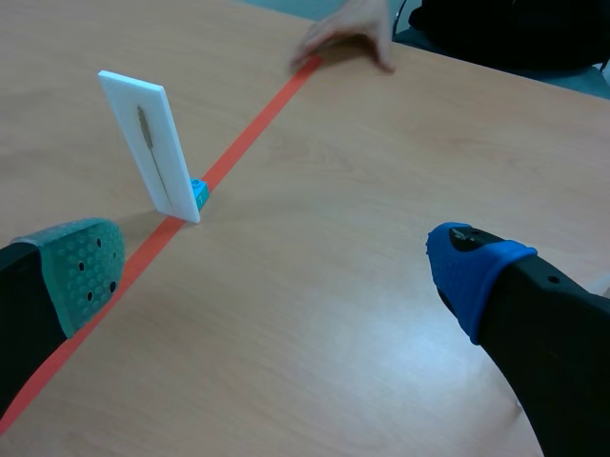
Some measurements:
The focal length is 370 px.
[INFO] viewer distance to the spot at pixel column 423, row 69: 0.535 m
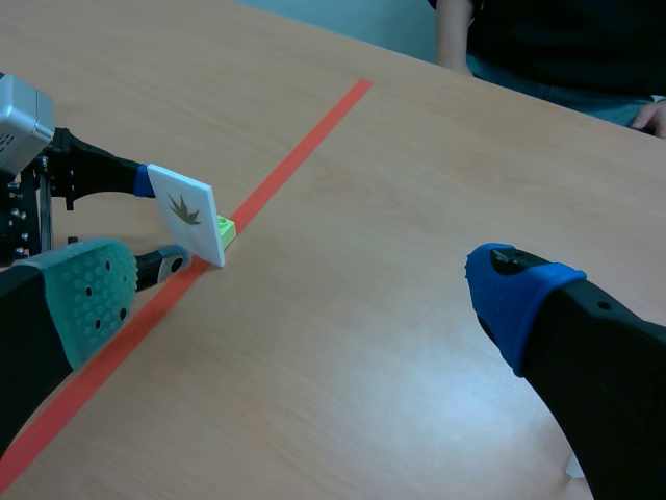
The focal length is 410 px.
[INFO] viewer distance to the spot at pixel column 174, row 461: 0.273 m
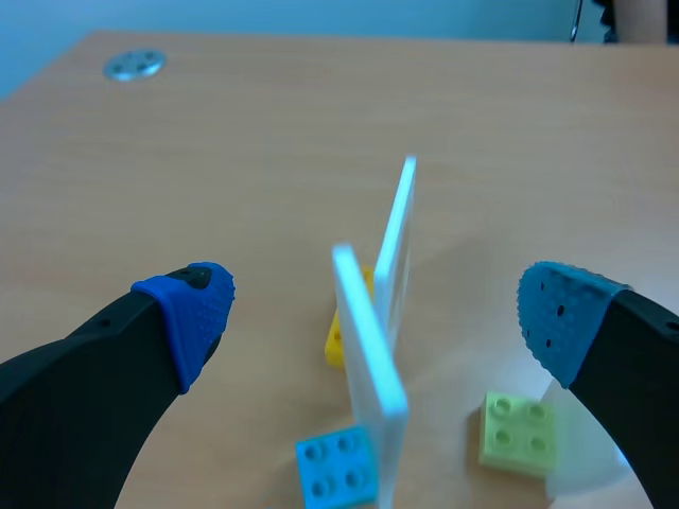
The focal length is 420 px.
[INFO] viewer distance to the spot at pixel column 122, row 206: 0.351 m
